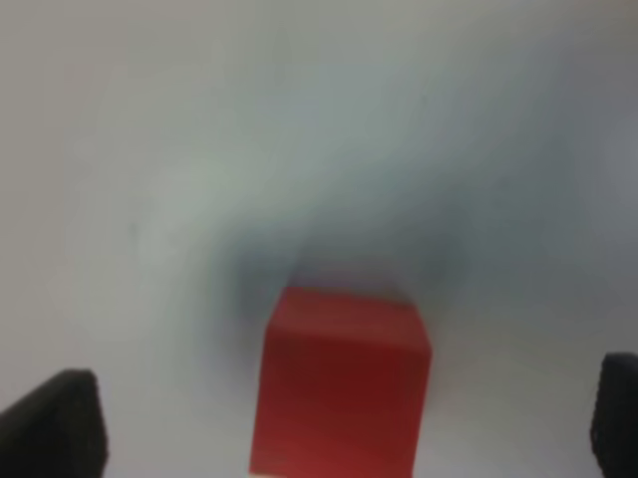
Input: I need the depth offset of pixel (139,364) relative to the red cube near (341,383), please. Answer in inches.
Output: Roughly 1.7 inches.
Input: From where this photo was taken, how far away is pixel (425,463), in inches?
Output: Roughly 7.4 inches.
Input: Find the depth of pixel (492,164). Answer in inches.
Output: Roughly 7.0 inches.
Input: In this picture, how far from the camera is pixel (567,341), in inches?
Output: Roughly 7.2 inches.
Input: How far is pixel (481,234) from me, looking through this camera, in inches?
Output: Roughly 7.1 inches.
Input: What's the depth of pixel (129,18) in this frame, in inches?
Output: Roughly 7.0 inches.
Input: Say how far pixel (139,364) is from the red cube near (341,383). Answer in inches.
Output: Roughly 2.9 inches.
